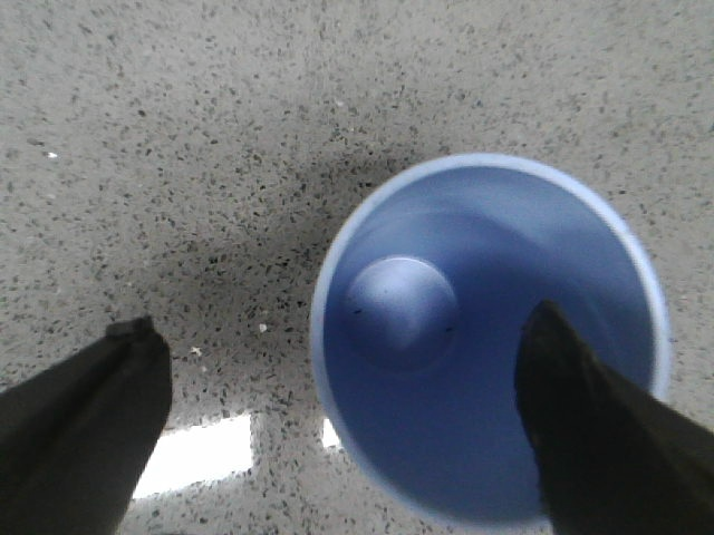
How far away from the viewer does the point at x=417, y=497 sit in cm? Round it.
11
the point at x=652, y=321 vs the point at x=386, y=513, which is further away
point at x=386, y=513
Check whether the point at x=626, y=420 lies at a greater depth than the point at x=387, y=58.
no
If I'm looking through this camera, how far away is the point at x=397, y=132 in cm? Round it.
23
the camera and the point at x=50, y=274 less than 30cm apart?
yes
